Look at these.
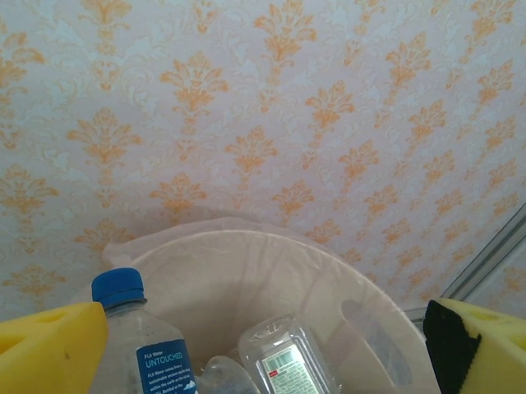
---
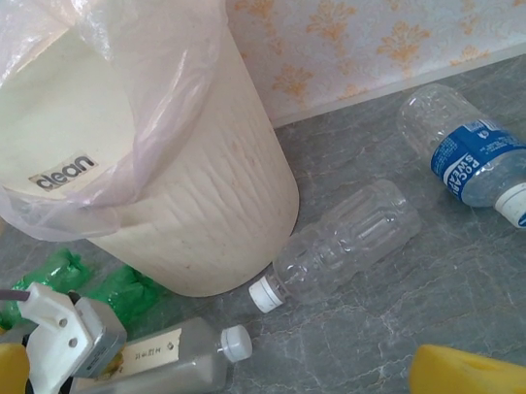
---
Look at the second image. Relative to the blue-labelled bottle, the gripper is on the left.
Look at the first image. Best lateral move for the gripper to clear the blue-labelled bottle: right.
